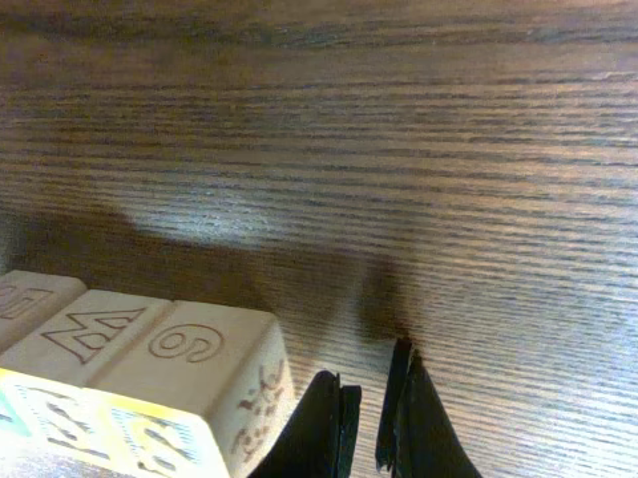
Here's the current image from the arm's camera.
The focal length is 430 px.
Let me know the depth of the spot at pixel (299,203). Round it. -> 9 cm
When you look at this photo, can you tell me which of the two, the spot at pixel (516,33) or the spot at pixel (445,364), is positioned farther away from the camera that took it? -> the spot at pixel (445,364)
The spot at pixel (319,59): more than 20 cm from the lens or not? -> no
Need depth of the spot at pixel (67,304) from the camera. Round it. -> 12 cm
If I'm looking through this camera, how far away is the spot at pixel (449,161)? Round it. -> 7 cm
